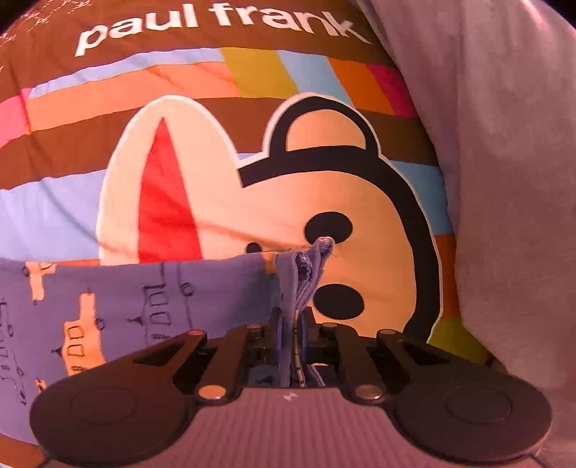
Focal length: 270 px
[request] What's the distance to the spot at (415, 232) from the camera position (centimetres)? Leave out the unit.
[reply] 25.5
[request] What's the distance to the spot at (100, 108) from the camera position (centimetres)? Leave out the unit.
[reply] 19.6
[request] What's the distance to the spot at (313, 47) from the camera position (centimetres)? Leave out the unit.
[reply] 26.5
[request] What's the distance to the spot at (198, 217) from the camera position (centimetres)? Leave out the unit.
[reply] 20.9
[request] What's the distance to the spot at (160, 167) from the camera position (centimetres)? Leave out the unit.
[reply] 20.6
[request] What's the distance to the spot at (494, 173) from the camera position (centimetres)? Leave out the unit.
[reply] 16.1
